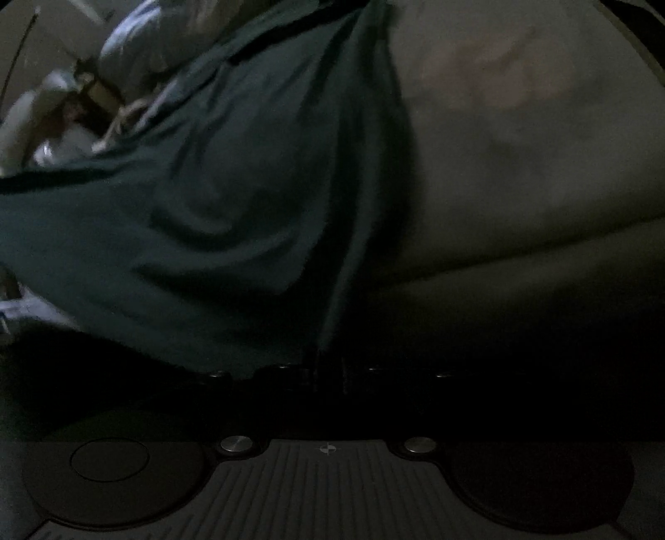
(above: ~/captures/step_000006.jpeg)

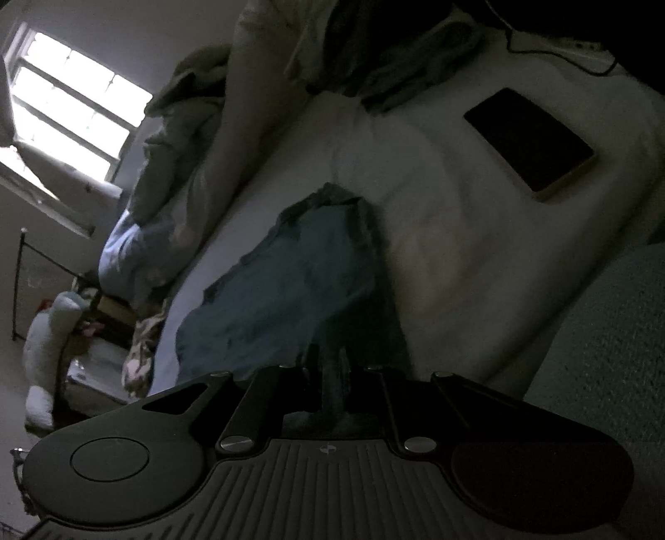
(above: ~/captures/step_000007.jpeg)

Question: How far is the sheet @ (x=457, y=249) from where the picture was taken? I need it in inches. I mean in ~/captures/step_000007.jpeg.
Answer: 9.5 inches

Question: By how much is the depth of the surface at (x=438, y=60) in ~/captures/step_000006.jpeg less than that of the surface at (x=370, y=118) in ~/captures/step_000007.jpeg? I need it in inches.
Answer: 12.4 inches

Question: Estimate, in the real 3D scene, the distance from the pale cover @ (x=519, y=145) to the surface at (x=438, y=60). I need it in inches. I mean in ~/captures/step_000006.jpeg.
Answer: 3.6 inches

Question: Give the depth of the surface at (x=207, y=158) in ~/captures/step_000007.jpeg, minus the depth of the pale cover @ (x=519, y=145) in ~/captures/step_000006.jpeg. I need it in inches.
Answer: 27.3 inches

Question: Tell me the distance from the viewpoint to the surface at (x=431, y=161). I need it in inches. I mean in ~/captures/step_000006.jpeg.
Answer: 5.4 inches

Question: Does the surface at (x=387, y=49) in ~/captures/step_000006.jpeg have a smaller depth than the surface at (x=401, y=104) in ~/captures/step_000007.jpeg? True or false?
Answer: True

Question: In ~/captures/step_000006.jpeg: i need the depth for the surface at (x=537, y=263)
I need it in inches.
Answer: 4.2 inches

